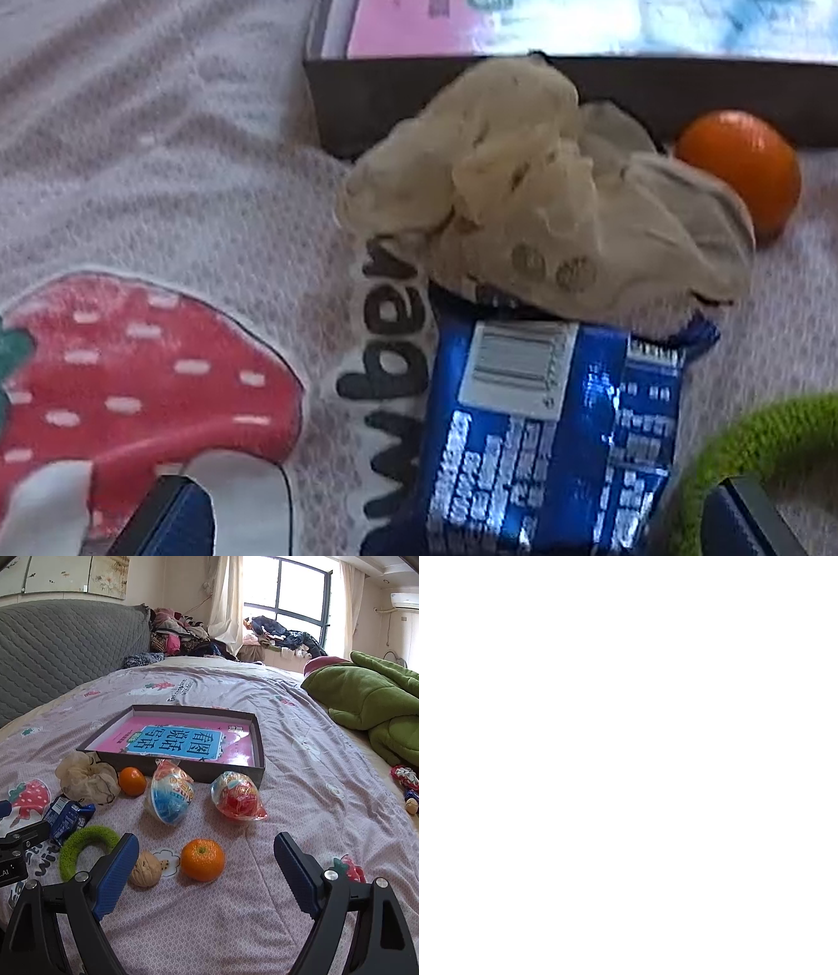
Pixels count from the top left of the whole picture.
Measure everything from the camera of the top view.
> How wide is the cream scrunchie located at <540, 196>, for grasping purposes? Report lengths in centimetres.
Just about 8.6 centimeters.
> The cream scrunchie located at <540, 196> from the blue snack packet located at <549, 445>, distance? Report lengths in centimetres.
That's roughly 5.4 centimeters.
